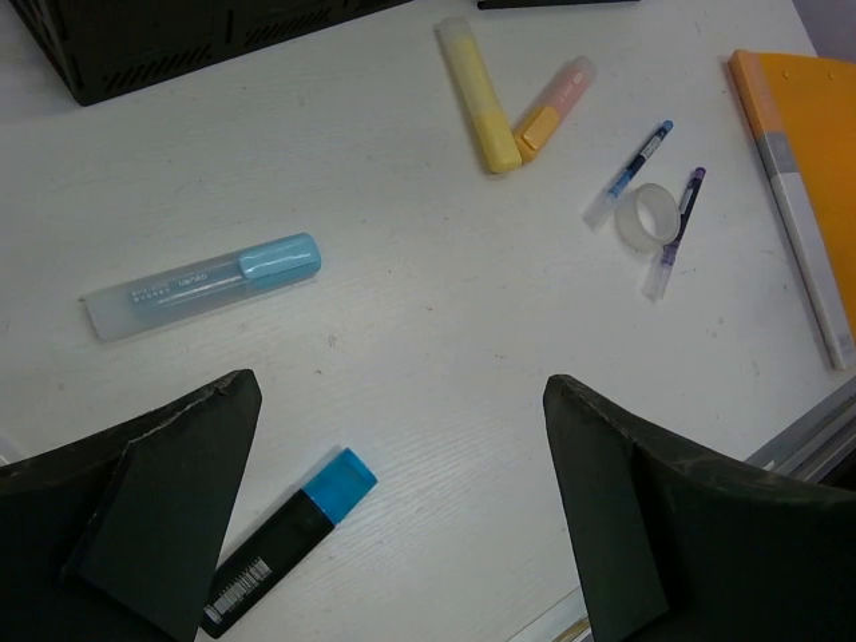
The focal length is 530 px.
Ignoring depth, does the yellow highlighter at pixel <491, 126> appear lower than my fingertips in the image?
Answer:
No.
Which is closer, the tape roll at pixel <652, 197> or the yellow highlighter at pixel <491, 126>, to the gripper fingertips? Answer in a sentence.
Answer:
Closer one's the yellow highlighter.
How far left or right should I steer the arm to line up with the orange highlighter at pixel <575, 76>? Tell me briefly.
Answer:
Close to 12.6 centimetres to the right.
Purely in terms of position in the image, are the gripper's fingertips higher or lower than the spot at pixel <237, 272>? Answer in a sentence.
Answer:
The gripper's fingertips are lower in the image.
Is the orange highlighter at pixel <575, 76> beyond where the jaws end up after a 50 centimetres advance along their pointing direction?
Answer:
No
